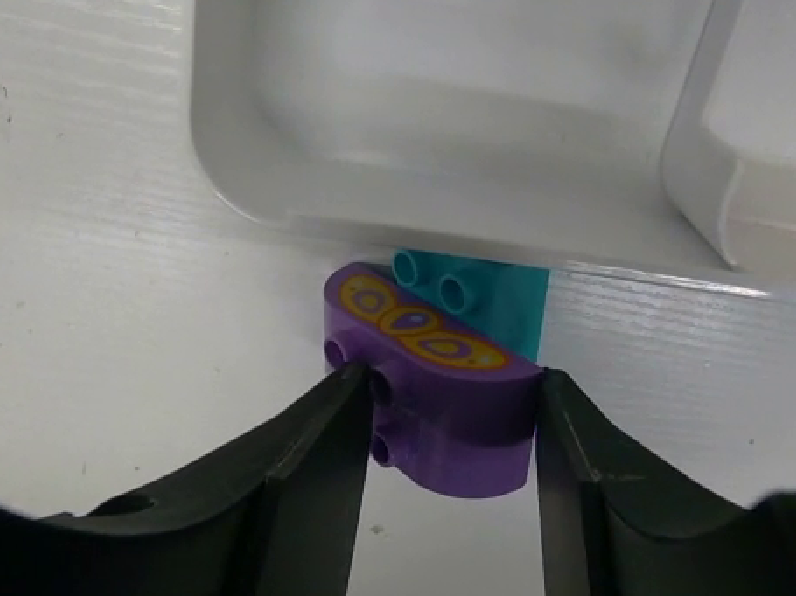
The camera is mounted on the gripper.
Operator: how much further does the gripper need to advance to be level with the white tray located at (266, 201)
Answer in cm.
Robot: 1.2 cm
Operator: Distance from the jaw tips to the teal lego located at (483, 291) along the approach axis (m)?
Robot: 0.016 m
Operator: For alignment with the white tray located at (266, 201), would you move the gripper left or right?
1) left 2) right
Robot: 1)
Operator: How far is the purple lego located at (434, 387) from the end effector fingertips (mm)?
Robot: 13 mm
